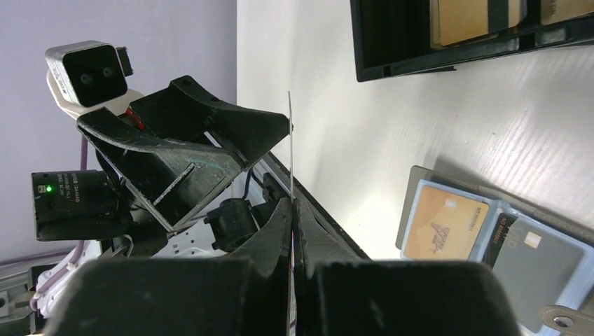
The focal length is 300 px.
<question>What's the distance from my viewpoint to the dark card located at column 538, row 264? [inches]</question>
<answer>approximately 9 in</answer>
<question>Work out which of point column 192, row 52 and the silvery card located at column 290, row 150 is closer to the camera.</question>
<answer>the silvery card located at column 290, row 150</answer>
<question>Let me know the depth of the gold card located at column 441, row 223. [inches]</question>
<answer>approximately 11 in</answer>
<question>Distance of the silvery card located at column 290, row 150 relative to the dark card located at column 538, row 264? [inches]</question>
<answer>approximately 15 in</answer>
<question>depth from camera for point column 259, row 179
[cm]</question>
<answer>approximately 67 cm</answer>
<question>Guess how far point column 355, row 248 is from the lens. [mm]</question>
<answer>approximately 451 mm</answer>
